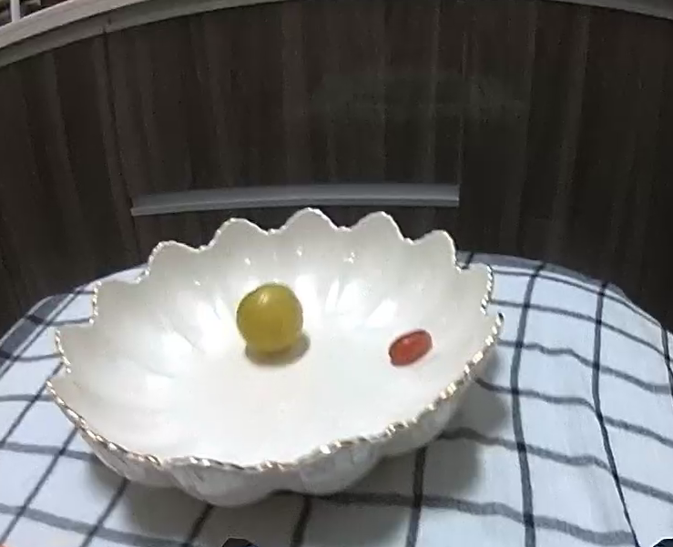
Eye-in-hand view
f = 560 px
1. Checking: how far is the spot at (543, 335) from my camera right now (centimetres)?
39.6 cm
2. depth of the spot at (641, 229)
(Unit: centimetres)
83.8 cm
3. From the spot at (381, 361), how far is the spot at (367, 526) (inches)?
5.3 in
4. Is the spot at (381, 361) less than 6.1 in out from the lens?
Nope
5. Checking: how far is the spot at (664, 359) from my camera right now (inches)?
13.9 in
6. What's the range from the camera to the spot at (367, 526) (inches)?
10.4 in
